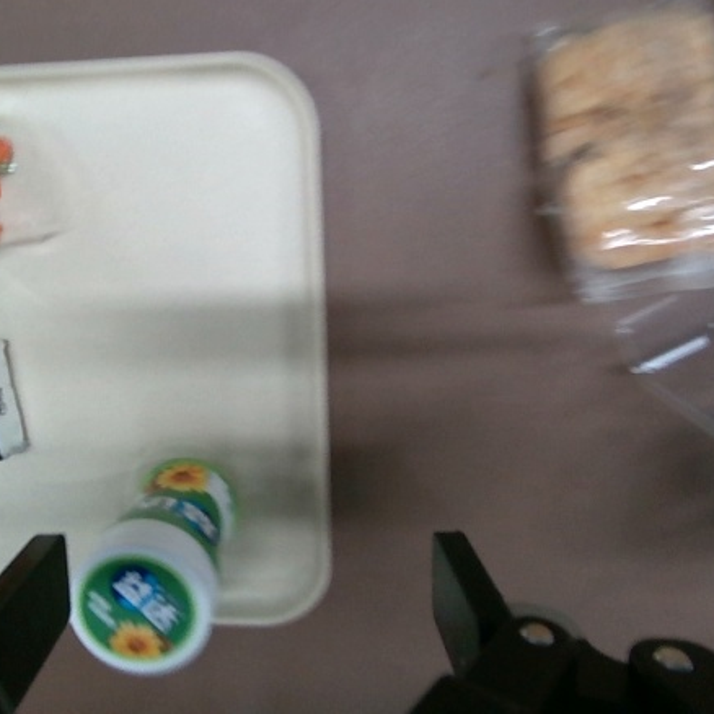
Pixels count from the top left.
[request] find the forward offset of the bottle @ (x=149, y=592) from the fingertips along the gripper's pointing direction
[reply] Only counting the approach direction, the bottle @ (x=149, y=592) is forward of the fingertip plane by 0.066 m.
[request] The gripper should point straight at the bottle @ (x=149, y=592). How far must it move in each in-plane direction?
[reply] You point straight at the bottle @ (x=149, y=592) after moving 0.044 m left and 0.054 m down.
